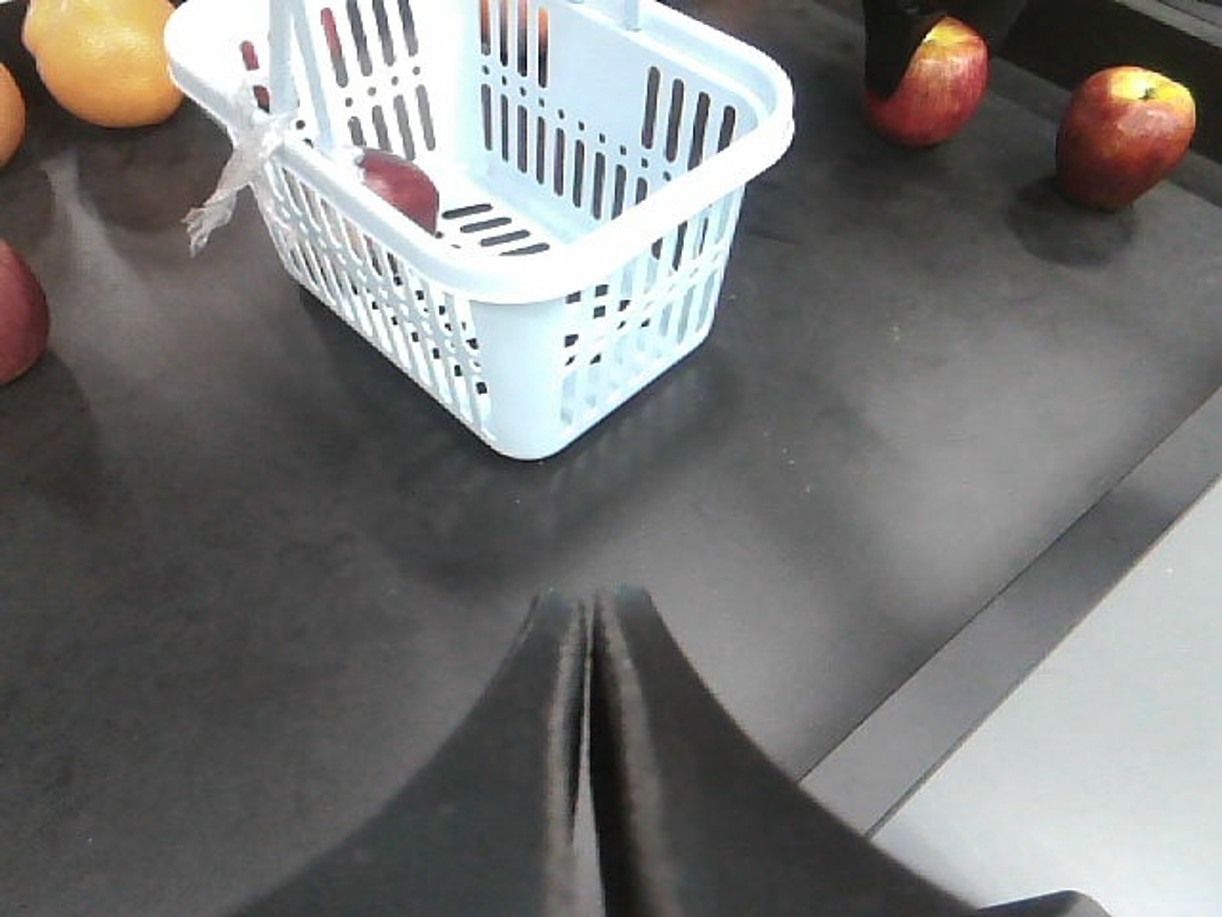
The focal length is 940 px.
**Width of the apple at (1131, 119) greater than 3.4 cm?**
yep

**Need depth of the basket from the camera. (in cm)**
52.1

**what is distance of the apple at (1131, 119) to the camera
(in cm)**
54.5

